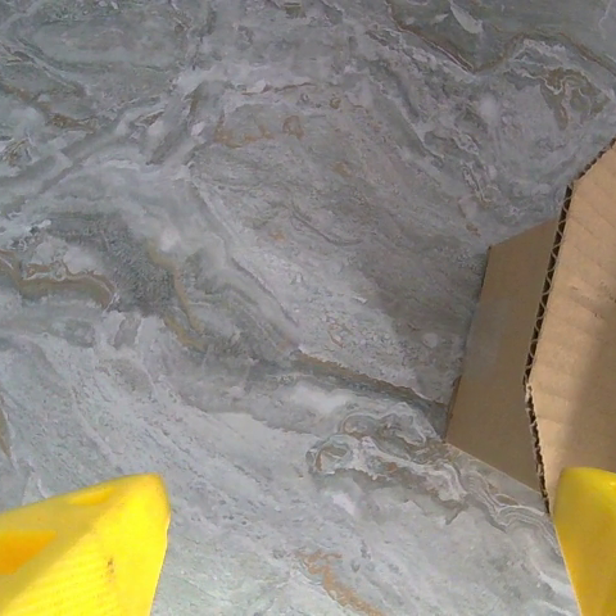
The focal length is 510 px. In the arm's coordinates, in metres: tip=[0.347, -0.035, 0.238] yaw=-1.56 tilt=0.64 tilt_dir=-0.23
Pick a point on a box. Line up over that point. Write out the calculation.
Box: at (560, 327)
Where the gripper would land: (293, 426)
Error right in the picture ≈ 0.060 m
Error up in the picture ≈ 0.037 m
Picture right, in the arm's axes = (cos(yaw), sin(yaw)) = (cos(-1.56), sin(-1.56)) = (0.011, -1.000)
Picture up, in the arm's axes = (-sin(yaw), cos(yaw)) = (1.000, 0.011)
Move = error right × picture right + error up × picture up = 0.060 × (0.011, -1.000) + 0.037 × (1.000, 0.011) = (0.038, -0.060) m
New position = tip + move = (0.347, -0.035) + (0.038, -0.060) = (0.385, -0.095) m
Distance to move = √(0.038² + (-0.060)²) = 0.071 m
Lined up before moving (within 0.02 m)? 0.071 ≥ 0.02, so no
